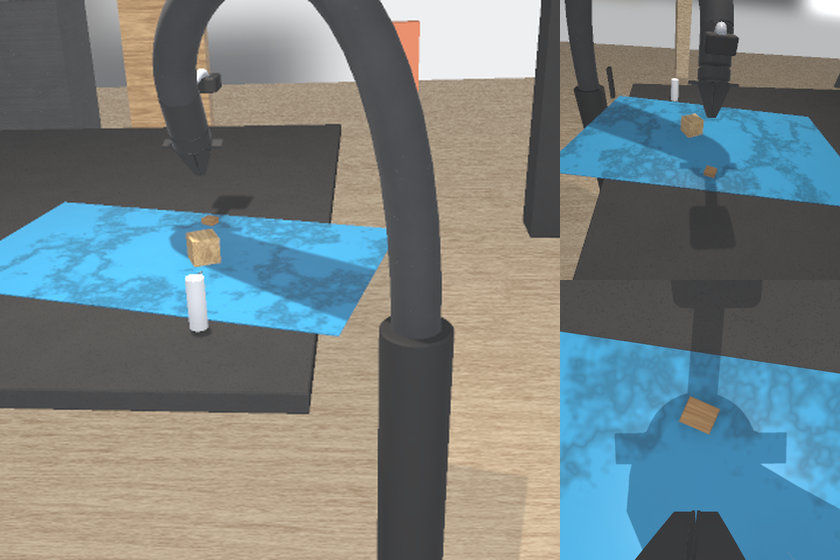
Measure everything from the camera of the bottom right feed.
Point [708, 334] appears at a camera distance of 8.9 in.
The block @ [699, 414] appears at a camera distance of 8.3 in.
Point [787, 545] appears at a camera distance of 8.6 in.
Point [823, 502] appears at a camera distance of 8.6 in.
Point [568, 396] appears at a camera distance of 9.0 in.
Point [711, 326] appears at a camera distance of 8.9 in.
